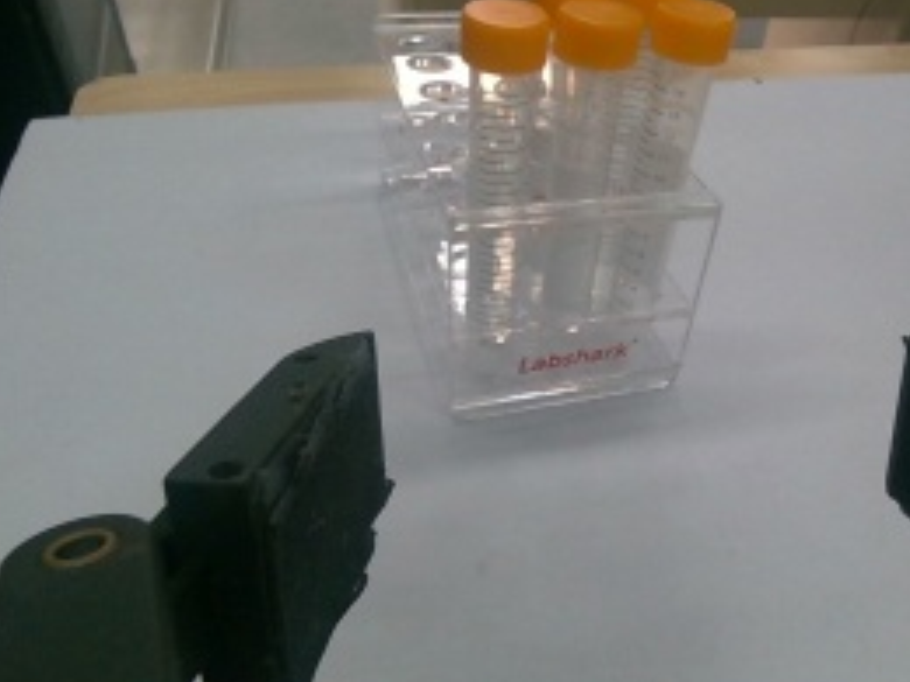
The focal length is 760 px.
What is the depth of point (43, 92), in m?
1.176
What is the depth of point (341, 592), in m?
0.082
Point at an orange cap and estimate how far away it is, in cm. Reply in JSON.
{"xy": [505, 26], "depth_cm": 17.0}
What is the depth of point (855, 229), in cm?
35.2
